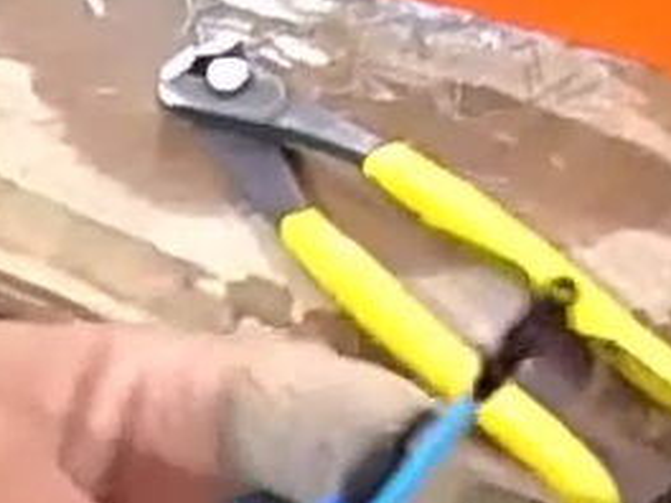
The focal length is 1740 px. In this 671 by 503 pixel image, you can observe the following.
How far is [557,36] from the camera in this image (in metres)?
0.47

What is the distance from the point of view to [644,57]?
1.541 ft

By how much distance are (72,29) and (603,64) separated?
144 mm

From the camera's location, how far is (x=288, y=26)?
47.6 cm

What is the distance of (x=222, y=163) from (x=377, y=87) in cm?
5.3

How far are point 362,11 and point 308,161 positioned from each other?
0.210 feet

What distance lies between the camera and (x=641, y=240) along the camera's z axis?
0.43 m

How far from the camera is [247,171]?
1.440ft

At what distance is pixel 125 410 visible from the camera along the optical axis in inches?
9.89

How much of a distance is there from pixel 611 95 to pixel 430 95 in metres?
0.05

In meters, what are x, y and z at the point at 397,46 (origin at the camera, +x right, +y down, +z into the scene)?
(0.017, -0.056, 0.475)

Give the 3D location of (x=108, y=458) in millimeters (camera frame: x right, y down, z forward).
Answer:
(-33, 30, 252)

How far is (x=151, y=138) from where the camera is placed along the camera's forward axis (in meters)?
0.45

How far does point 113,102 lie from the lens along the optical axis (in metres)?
0.46

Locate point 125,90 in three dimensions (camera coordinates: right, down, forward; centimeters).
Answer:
(-5.5, -4.3, 45.8)

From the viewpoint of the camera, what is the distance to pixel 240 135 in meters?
0.44
